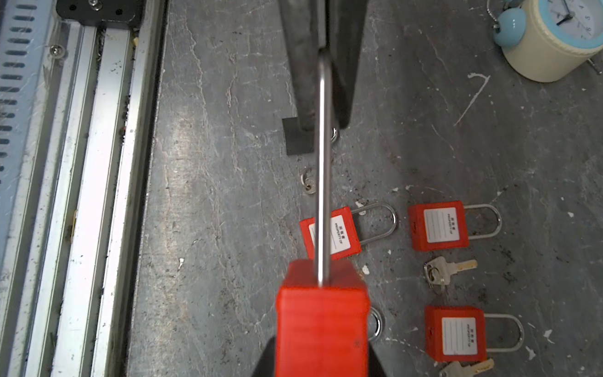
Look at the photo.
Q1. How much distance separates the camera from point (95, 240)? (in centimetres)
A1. about 27.4 centimetres

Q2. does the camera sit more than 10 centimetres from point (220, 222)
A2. yes

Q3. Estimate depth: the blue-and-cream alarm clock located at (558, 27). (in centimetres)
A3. about 27.1 centimetres

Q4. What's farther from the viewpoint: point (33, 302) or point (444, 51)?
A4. point (444, 51)

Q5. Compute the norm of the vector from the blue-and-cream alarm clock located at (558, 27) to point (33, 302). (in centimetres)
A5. about 50.5 centimetres

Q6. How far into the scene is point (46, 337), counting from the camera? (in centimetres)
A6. about 26.3 centimetres

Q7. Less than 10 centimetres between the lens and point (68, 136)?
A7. no

